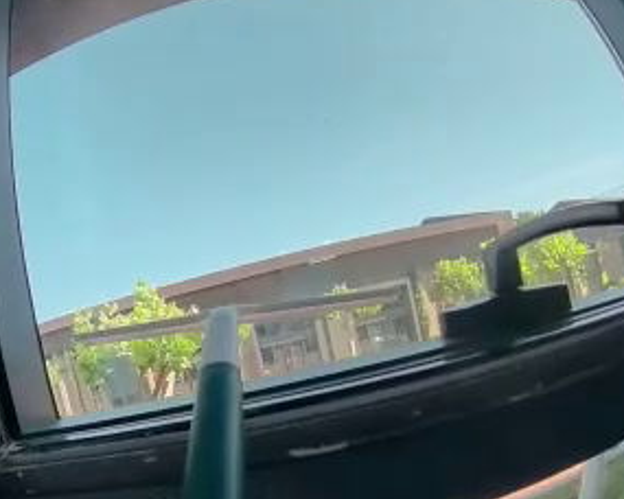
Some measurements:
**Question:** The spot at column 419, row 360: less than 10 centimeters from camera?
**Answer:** No.

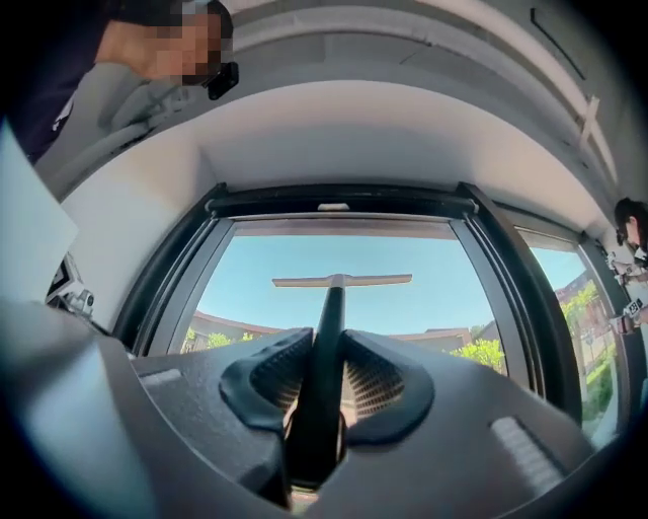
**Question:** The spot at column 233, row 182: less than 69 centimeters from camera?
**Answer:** Yes.

